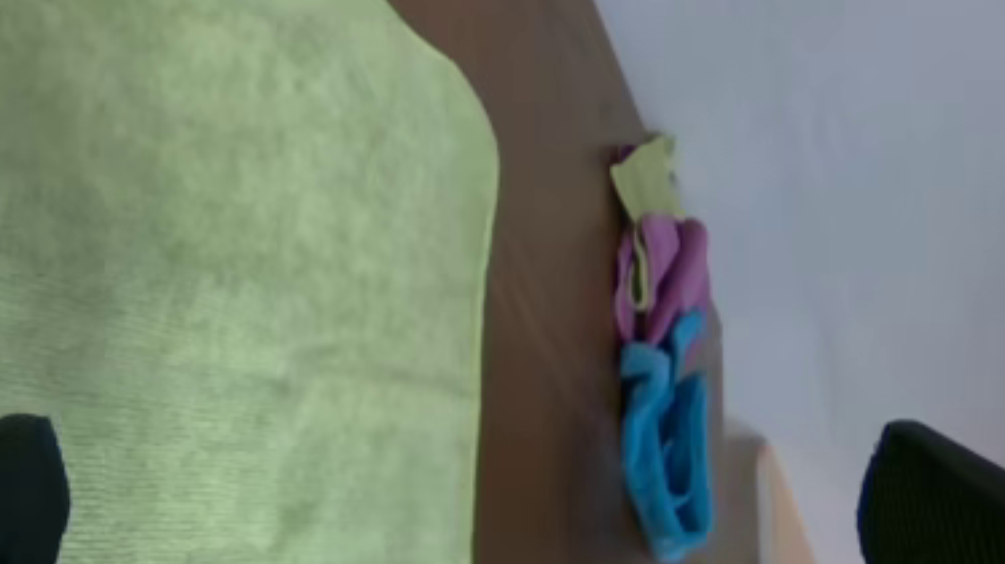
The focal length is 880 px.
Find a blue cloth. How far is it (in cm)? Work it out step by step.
Location: (667, 455)
Edge pixels: (663, 348), (668, 563)
Apparent span = √((668 − 663)² + (563 − 348)²) = 215 px
Real span ≈ 17.6 cm
Distance from the camera = focal length × real span ÷ apparent span = 880 × 17.6 ÷ 215 = 72.0 cm
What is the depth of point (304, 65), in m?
0.332
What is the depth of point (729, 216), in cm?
96.7
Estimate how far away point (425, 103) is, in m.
0.422
